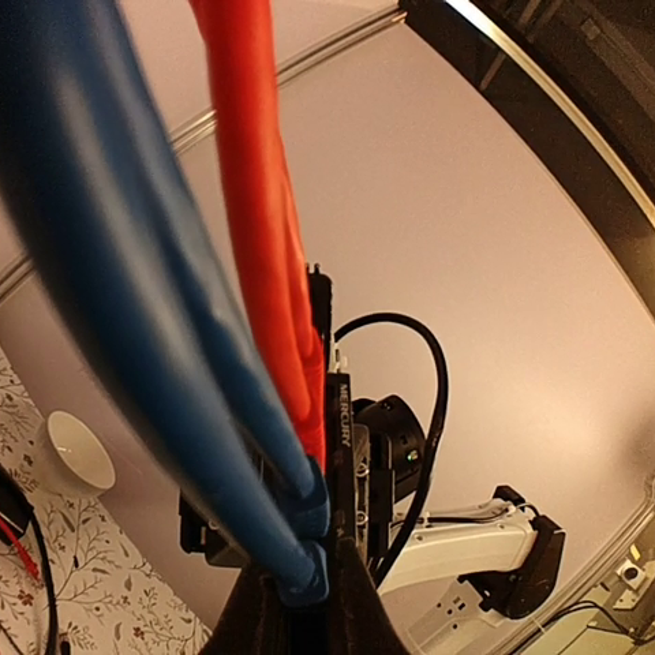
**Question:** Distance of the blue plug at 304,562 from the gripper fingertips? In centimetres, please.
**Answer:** 3 centimetres

